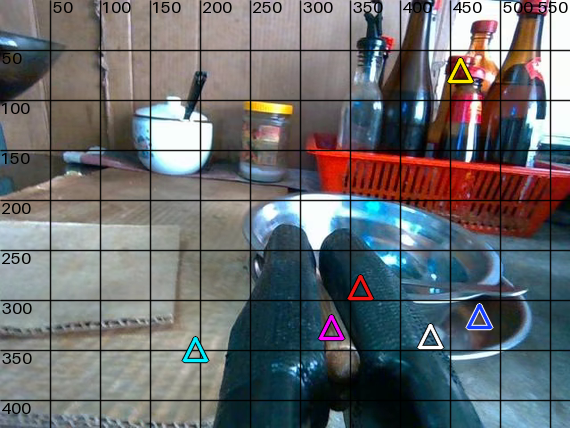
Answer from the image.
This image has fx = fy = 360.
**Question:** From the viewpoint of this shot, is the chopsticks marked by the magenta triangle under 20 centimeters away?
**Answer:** yes

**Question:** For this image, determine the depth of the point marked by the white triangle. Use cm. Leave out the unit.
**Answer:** 6.0

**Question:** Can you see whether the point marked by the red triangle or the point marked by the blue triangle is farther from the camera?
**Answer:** point marked by the blue triangle

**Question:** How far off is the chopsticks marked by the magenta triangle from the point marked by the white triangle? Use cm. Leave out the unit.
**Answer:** 1.7

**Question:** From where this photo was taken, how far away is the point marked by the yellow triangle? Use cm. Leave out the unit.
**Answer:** 40.1

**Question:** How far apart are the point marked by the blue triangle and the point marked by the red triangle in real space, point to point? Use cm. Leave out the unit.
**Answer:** 16.6

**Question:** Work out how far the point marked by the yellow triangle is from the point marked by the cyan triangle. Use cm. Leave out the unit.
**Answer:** 39.7

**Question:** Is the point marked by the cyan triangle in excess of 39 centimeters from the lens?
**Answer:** no

